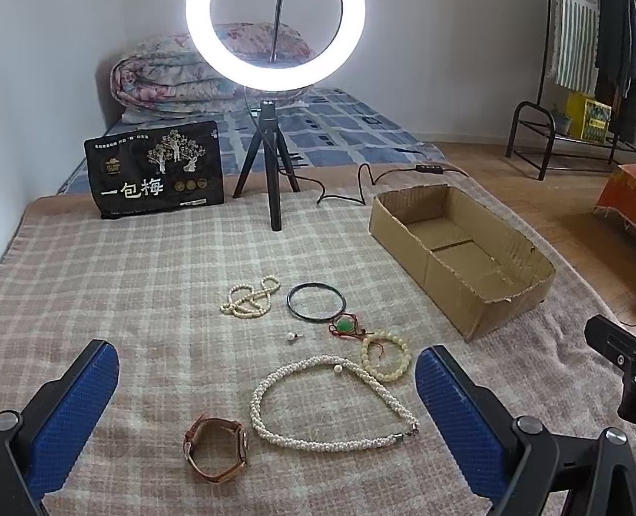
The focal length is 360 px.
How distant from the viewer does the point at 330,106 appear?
1358 millimetres

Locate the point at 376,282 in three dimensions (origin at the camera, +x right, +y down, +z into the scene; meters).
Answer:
(0.078, 0.032, 0.475)

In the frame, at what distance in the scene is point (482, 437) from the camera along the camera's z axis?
74 mm

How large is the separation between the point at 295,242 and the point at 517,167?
1.849 meters

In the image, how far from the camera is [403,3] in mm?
1517

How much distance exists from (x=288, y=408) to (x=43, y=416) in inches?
11.15

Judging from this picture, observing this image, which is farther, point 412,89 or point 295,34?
point 412,89

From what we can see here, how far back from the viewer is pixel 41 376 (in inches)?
11.68

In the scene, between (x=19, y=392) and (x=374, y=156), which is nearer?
(x=19, y=392)

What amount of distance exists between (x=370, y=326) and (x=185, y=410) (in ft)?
0.727

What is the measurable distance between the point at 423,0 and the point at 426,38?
222mm

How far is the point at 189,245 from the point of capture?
515 mm

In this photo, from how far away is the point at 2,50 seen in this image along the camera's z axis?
0.395 meters

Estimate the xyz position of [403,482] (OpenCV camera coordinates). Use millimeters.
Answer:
(81, 193, 266)

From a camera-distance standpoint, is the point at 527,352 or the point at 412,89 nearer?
the point at 527,352

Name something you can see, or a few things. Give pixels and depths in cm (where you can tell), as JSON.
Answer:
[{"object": "pearl necklace", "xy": [330, 404]}, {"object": "plaid blanket", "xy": [121, 283], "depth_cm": 43.4}]

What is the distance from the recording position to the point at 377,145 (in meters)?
0.974

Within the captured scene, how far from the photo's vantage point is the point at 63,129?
0.726 m
